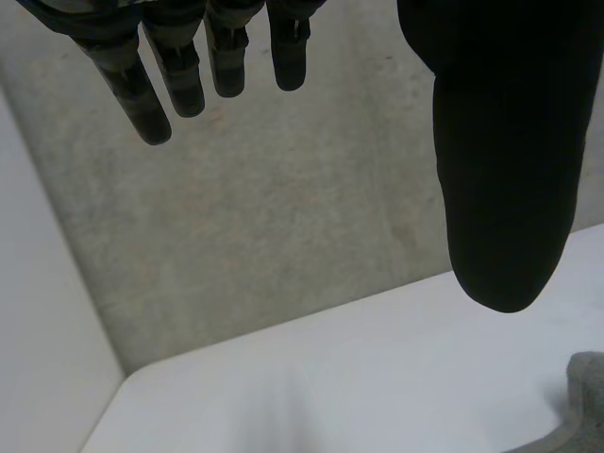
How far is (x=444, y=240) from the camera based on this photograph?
73.6cm

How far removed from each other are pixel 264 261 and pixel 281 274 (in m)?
0.041

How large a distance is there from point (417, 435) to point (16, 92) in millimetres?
771

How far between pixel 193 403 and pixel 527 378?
0.454 metres

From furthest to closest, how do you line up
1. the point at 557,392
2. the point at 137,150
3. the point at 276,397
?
1. the point at 137,150
2. the point at 276,397
3. the point at 557,392

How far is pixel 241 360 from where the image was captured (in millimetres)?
633

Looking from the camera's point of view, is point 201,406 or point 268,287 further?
point 268,287

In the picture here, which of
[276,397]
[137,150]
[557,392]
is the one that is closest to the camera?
[557,392]

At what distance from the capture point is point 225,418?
501 millimetres

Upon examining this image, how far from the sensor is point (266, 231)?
69.2 centimetres

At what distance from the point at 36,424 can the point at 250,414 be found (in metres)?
0.267

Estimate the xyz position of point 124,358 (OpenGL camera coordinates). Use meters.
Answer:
(-0.342, -0.246, -0.703)

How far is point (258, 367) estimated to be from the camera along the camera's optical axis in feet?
1.972

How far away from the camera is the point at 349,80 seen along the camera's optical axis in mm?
657

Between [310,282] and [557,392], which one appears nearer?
[557,392]

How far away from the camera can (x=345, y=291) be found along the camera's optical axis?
0.733 meters

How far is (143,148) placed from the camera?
64.0cm

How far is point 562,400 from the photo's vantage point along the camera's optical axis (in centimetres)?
40.1

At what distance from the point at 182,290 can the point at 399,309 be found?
1.314ft

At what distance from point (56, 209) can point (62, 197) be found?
2.4 cm

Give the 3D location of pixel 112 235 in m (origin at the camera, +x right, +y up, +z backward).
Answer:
(-0.341, -0.010, -0.661)

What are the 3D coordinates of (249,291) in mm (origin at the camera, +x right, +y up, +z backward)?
(-102, -118, -711)
